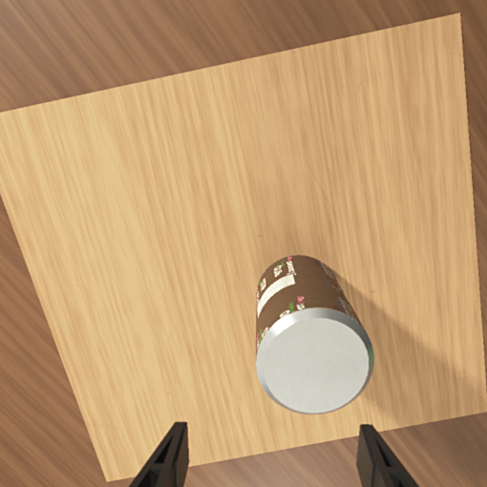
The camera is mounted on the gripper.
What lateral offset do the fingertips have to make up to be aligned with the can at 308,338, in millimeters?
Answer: Right: 20 millimeters
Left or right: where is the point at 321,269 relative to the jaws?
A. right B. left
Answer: A
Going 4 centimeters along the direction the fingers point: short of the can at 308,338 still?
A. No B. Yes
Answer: B
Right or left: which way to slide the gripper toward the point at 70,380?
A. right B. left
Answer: B
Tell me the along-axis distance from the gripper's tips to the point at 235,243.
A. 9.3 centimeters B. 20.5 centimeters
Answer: B
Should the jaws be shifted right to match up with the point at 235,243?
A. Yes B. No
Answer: B
